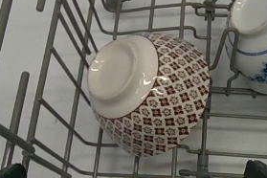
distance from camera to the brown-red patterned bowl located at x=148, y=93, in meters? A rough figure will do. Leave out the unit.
0.25
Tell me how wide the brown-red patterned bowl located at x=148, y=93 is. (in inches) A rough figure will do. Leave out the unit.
4
